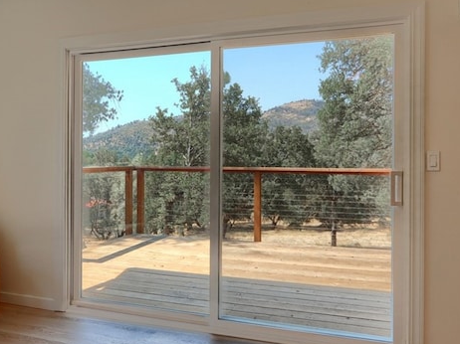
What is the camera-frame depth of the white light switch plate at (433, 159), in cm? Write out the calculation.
Edges: (433, 150), (433, 171)
Real size parallel to the image plane ≈ 12.2 cm
Size in the image = 171 − 150 = 21 px
Focal length ≈ 370 px
Distance = focal length × real size ÷ size in the image = 370 × 12.2 ÷ 21 = 215.0 cm
